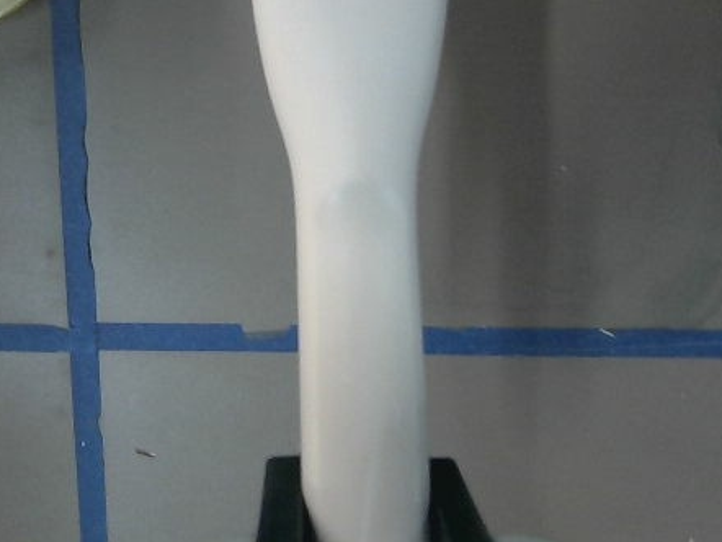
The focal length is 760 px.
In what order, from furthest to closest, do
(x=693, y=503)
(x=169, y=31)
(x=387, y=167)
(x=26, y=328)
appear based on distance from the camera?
1. (x=693, y=503)
2. (x=26, y=328)
3. (x=169, y=31)
4. (x=387, y=167)

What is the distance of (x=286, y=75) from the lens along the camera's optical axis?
0.493 feet

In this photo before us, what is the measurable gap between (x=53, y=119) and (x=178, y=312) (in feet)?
0.238

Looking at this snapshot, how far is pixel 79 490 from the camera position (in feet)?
0.852

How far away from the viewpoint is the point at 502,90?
231 mm

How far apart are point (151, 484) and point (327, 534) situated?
13.7 cm

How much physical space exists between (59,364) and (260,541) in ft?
0.487

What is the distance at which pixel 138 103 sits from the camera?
0.228 m

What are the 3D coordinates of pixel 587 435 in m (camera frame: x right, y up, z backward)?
(0.075, -0.054, -0.261)

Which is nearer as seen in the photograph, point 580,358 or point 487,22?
point 487,22

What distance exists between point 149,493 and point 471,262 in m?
0.135

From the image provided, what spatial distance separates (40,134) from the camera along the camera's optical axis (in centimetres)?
22.8

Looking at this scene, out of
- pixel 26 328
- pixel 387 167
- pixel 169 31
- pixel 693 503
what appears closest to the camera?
pixel 387 167

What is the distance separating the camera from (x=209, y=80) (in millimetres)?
227

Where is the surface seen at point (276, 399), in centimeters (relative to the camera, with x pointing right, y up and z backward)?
(-2.8, -4.3, -25.4)

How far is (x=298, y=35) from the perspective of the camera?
0.484ft

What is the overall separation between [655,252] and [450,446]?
9.1cm

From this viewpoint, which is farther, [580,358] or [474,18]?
[580,358]

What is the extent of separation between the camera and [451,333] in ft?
0.821

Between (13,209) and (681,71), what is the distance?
211 millimetres

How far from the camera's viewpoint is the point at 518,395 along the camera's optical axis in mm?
256

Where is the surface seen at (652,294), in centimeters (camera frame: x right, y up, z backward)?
(9.2, -0.7, -24.9)

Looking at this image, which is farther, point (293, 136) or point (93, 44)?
point (93, 44)
